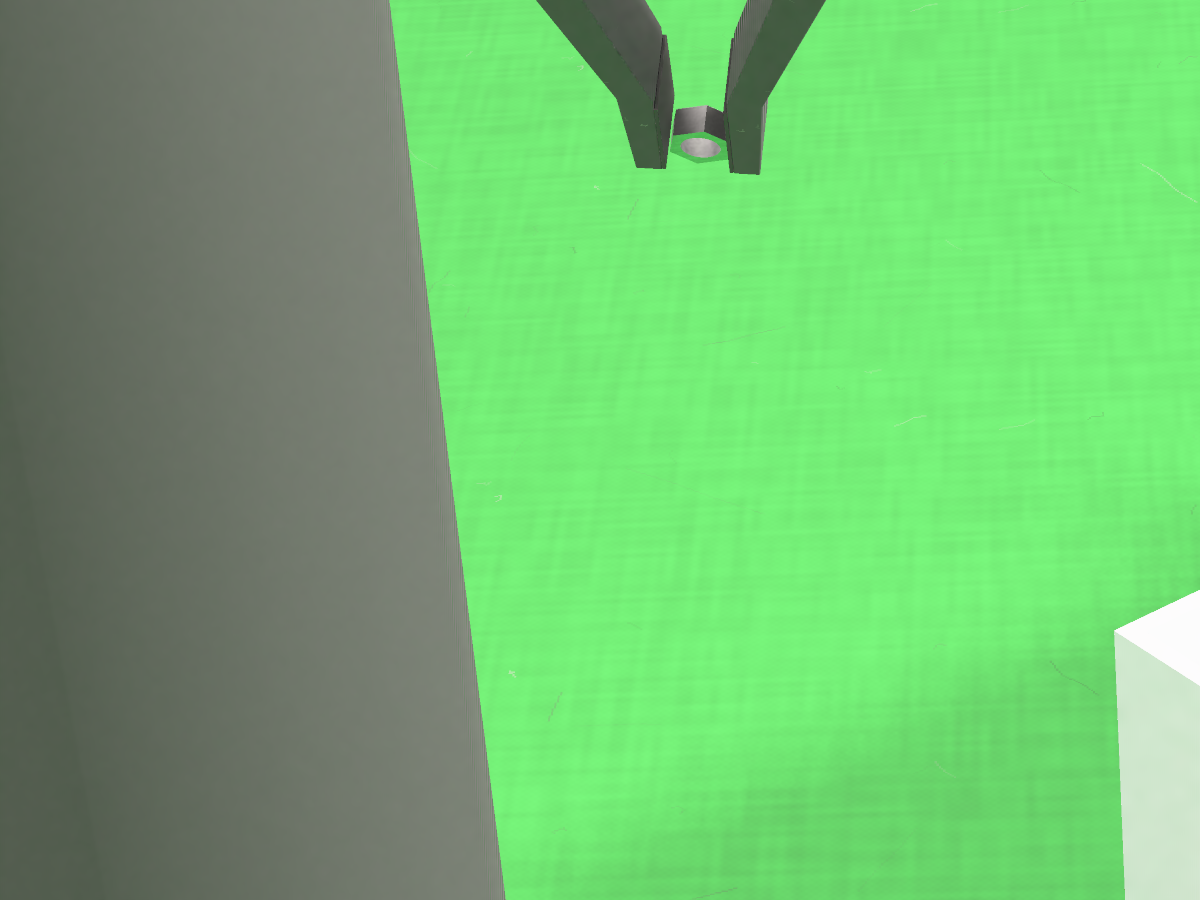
Tell me how far into the scene the nut near x=699, y=134 sits, measured from the camera. Answer: 910 mm
What depth does the camera see pixel x=974, y=827 at? Answer: 1102 mm
Next, the distance between the nut near x=699, y=134 and pixel x=1141, y=775. Answer: 187 mm
How far apart are pixel x=1187, y=625 and pixel x=974, y=827 in real space, point to point? Answer: 154 mm
Is pixel x=1187, y=625 farther from the camera than pixel x=48, y=27? Reply YES or NO. Answer: YES
What is the distance between the camera and pixel x=1051, y=762? Answer: 1124 mm
